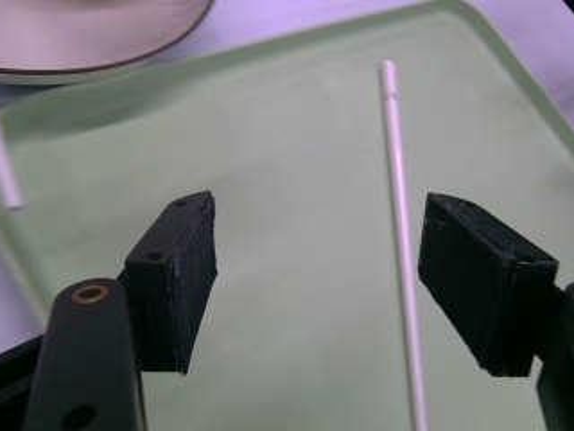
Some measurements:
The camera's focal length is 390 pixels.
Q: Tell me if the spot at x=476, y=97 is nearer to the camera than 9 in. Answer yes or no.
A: no
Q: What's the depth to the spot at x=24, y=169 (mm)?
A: 145
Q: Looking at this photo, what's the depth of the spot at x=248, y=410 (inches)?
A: 5.7
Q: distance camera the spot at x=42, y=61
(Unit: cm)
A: 15.7
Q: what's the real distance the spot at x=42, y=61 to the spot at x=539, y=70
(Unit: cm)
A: 39.1
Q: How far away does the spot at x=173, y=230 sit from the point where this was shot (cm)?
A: 8.2
